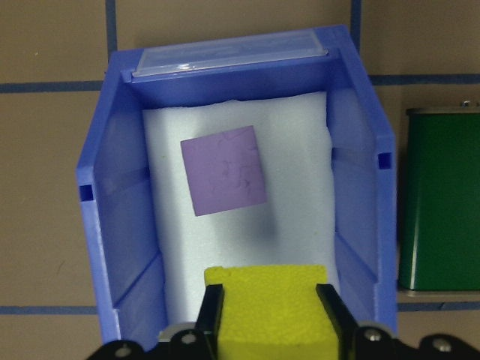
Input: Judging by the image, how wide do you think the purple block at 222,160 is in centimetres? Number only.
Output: 5.6
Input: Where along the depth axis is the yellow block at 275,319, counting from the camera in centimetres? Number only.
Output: 13.1
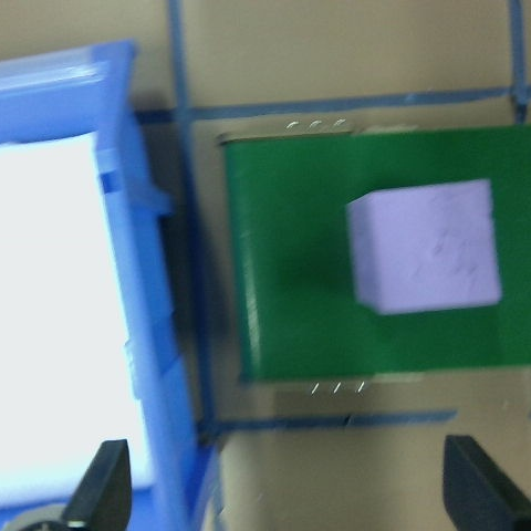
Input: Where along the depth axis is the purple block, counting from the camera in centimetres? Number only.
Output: 26.4
